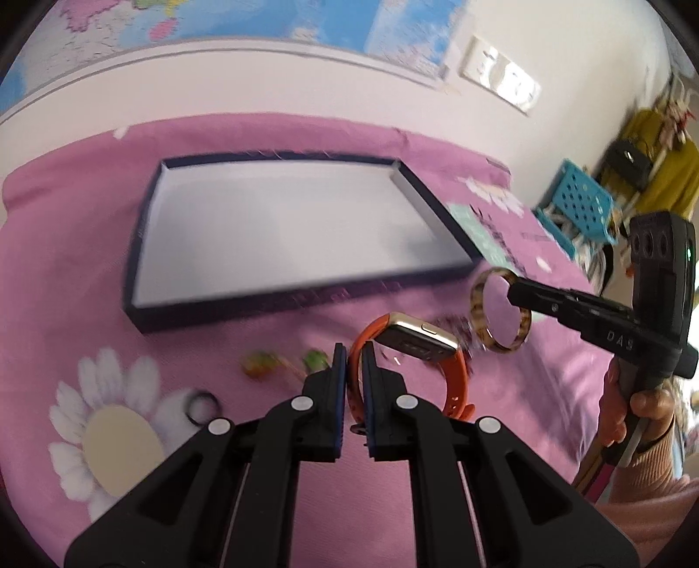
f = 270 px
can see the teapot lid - N
the spot at pixel (256,358) z-depth - 5.9 in
measured depth of the shallow navy box lid at (140,244) - 6.0 in
farther of the spot at pixel (369,57) and the spot at pixel (303,443) - the spot at pixel (369,57)
camera depth of the smartwatch - 5.0 in
